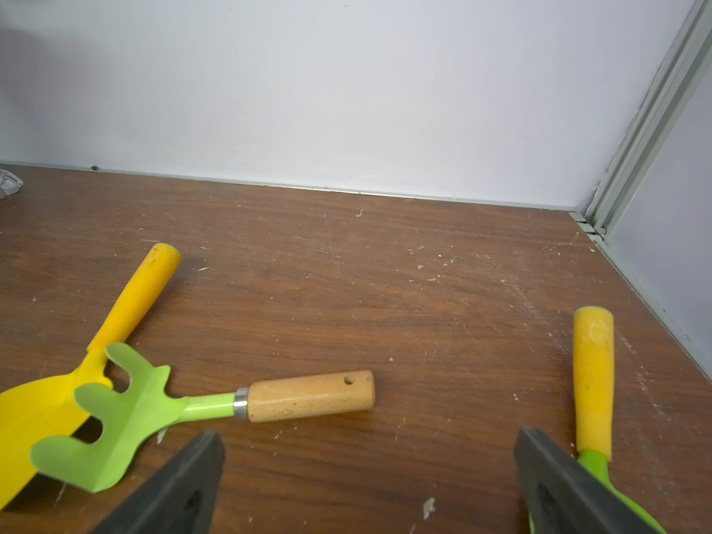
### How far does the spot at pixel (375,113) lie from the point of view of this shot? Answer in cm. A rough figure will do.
It's roughly 42 centimeters from the lens.

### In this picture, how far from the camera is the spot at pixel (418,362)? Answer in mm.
I'd estimate 245 millimeters.

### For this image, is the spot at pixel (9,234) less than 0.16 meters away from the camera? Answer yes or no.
No.

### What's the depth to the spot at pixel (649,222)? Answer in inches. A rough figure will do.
Roughly 14 inches.

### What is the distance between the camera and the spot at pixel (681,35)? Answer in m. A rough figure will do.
Looks like 0.33 meters.

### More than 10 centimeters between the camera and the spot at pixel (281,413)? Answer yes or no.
Yes.

